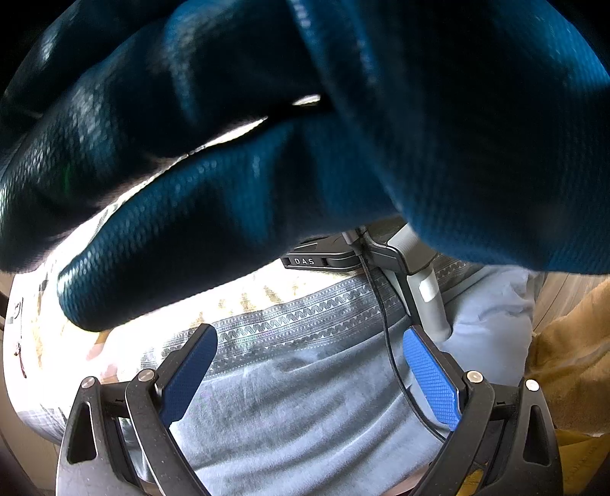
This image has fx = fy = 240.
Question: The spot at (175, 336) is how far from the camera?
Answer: 7.3 in

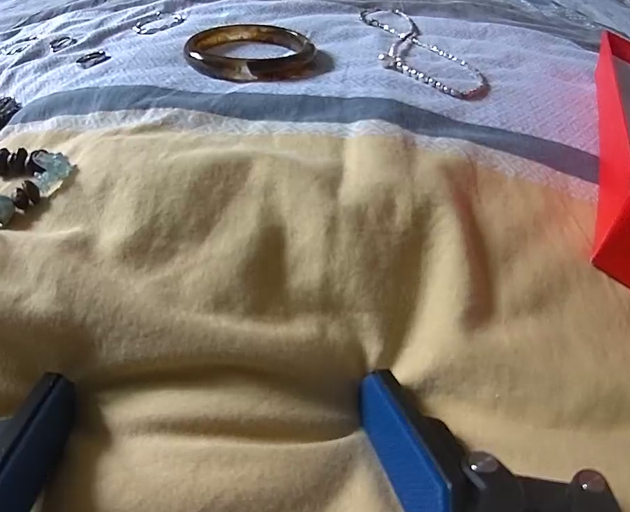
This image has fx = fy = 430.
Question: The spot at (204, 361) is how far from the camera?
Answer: 4.0 in

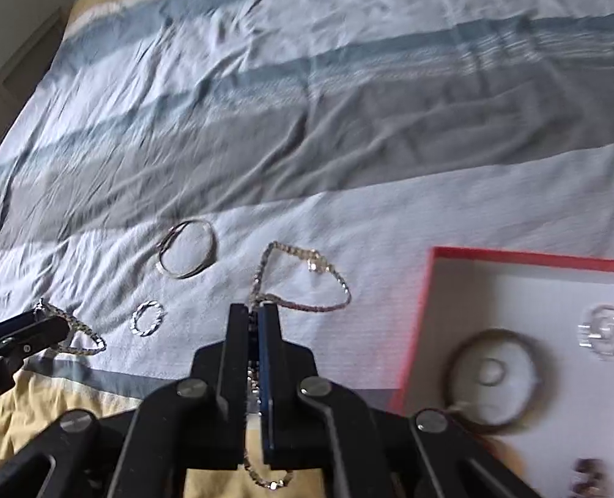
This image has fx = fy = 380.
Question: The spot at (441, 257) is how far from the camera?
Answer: 10.4 in

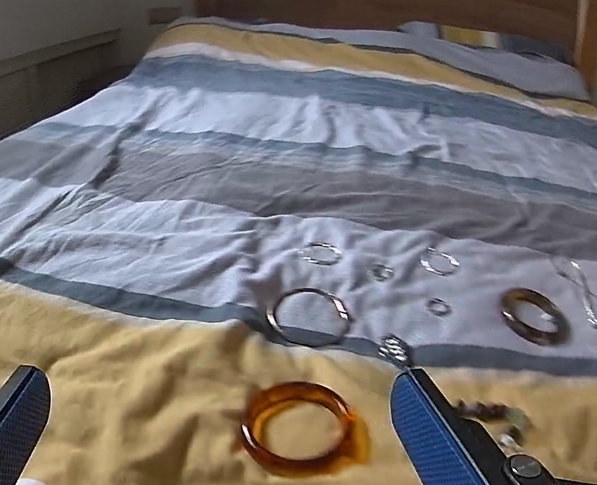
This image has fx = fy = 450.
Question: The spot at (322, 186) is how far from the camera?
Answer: 23.6 in

